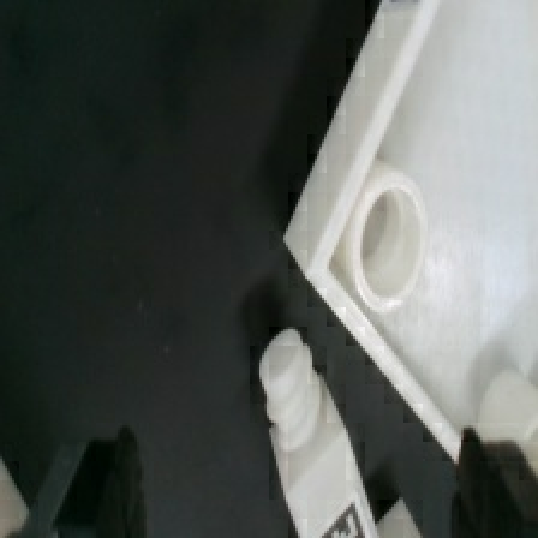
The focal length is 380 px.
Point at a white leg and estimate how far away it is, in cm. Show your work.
Position in the image: (303, 433)
Edges: (275, 450), (343, 429)
Span in the image = sqrt((343 - 275)**2 + (450 - 429)**2) = 71 px
True span ~ 3.1 cm
Distance from the camera = focal length * true span / span in the image = 380 * 3.1 / 71 = 16.6 cm
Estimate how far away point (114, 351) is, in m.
0.159
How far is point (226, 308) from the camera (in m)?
0.168
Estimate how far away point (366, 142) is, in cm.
14.4
